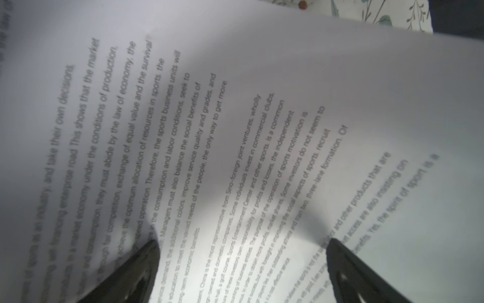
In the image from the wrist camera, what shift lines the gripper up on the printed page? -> right: 0mm, then up: 57mm
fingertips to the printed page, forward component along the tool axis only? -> 21mm
